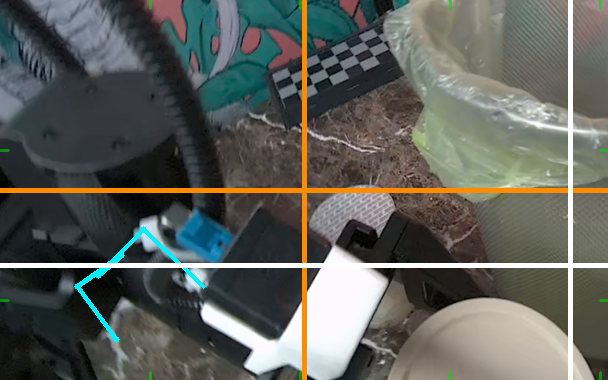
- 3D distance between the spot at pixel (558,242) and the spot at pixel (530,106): 4.9 inches
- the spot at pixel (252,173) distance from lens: 29.0 inches
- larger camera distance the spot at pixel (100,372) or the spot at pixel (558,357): the spot at pixel (100,372)
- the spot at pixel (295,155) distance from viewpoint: 28.6 inches
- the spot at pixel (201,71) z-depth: 33.6 inches
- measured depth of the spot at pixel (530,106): 7.8 inches
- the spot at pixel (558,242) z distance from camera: 11.0 inches
